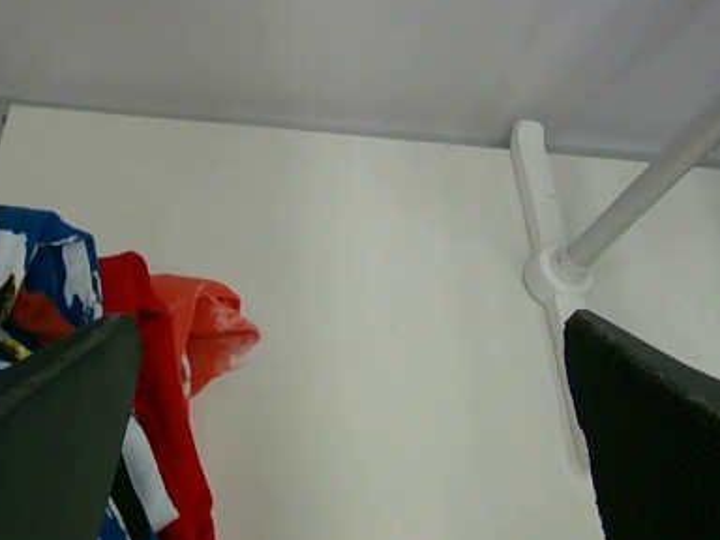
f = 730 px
(1) Can you tell how far the point at x=469, y=422 is from the camera?
Solution: 59.2 cm
(2) distance from the point at x=501, y=330 to the point at x=469, y=422?
Solution: 9.5 cm
(3) Roughly how far is the point at x=510, y=160 from the point at x=291, y=216 in the actual scene?
Solution: 25.0 cm
(4) How far off is the point at x=454, y=203 from the point at x=40, y=119?
Solution: 40.4 cm
